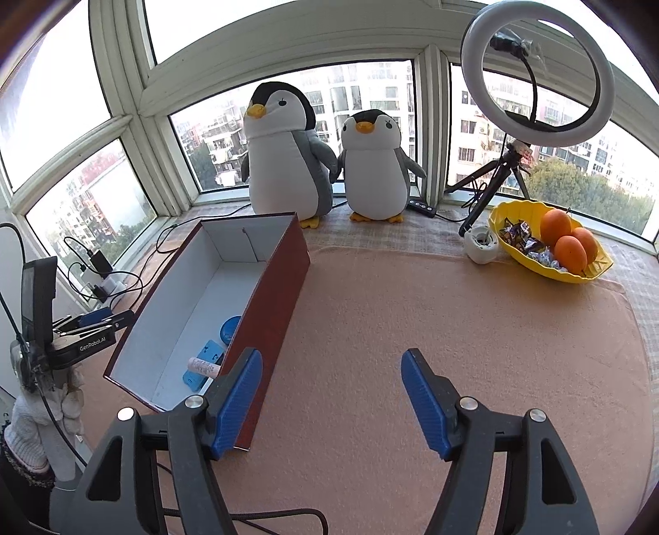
> What's the range from the camera to pixel (265, 201) in cm?
48.4 cm
> Distance, pixel (341, 101) to pixel (221, 159) in cm?
37.7 cm
> Is the distance from the camera to pixel (369, 298) smaller than the distance from the camera to pixel (316, 239)?
yep
> How far are pixel (369, 298) and pixel (265, 201) from each other in cm?
29.2 cm
> the depth at pixel (341, 101) in cm?
42.4 cm
